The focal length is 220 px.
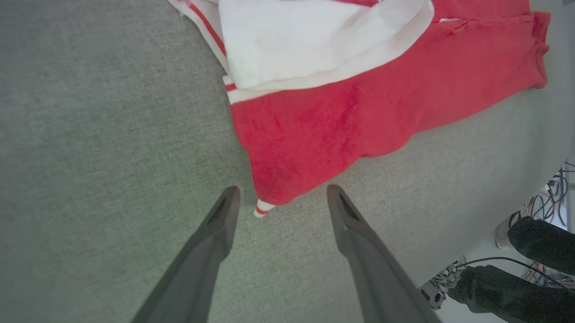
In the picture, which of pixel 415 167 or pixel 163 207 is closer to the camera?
pixel 163 207

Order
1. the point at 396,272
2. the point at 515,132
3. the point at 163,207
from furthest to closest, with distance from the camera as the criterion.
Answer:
the point at 515,132
the point at 163,207
the point at 396,272

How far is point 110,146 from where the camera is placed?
120 millimetres

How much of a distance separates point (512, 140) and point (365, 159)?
265mm

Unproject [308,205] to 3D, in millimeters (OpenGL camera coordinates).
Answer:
(16, -40, -165)

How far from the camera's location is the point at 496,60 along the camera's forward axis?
240 millimetres

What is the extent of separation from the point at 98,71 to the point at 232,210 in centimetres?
11.1

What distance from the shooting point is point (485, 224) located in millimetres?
280

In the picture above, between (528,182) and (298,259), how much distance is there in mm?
401

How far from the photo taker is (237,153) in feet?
0.472

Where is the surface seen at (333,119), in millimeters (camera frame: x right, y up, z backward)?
(32, 23, -154)

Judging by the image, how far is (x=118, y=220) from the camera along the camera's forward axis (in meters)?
0.122

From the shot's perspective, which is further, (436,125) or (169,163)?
(436,125)

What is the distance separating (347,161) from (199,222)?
4.13 inches

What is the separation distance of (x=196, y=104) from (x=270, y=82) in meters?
0.048

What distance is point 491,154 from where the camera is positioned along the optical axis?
26.8cm

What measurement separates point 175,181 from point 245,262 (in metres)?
0.072

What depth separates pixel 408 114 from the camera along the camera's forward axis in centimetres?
18.0

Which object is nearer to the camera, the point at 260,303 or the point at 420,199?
the point at 260,303

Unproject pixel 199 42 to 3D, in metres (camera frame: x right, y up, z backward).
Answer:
(-0.055, 0.068, -0.136)

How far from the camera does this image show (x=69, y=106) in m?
0.114

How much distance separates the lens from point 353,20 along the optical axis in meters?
0.145

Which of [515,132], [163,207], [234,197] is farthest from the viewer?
[515,132]
